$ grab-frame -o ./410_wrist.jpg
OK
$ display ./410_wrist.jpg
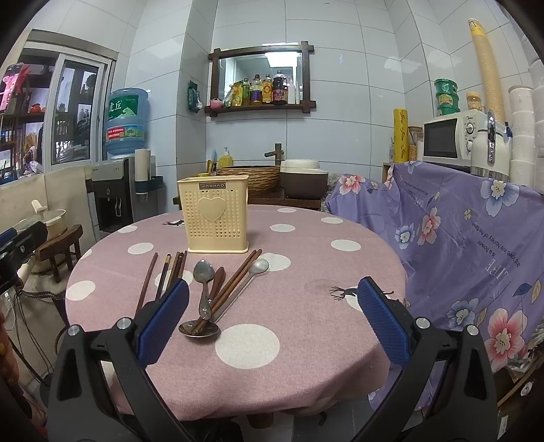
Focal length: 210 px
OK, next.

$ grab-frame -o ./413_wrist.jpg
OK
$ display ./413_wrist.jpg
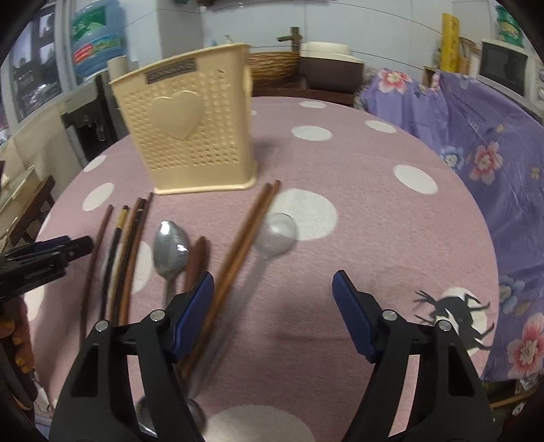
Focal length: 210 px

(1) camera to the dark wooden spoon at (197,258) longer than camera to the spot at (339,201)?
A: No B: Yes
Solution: A
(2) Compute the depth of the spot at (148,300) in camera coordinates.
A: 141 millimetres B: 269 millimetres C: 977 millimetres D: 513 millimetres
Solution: A
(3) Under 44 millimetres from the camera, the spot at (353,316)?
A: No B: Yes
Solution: A
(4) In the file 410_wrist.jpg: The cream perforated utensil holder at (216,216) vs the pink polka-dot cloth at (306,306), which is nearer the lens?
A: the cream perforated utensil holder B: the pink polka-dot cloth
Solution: B
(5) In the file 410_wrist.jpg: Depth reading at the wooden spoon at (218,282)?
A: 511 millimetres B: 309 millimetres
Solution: B
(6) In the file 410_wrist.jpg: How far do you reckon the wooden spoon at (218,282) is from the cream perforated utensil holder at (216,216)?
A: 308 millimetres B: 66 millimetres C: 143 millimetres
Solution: C
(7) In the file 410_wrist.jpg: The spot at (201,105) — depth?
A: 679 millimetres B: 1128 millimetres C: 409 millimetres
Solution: B
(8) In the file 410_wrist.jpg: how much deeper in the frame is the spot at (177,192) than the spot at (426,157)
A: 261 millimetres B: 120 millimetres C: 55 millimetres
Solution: A
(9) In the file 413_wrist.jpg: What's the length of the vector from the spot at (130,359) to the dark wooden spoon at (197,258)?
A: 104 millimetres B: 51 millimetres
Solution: A
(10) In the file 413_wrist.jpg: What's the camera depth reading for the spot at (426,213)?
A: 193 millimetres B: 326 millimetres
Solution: A
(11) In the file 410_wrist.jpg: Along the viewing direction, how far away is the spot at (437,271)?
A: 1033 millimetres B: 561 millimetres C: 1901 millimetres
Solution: B
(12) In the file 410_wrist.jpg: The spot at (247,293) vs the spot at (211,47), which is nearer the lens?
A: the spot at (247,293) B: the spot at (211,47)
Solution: A
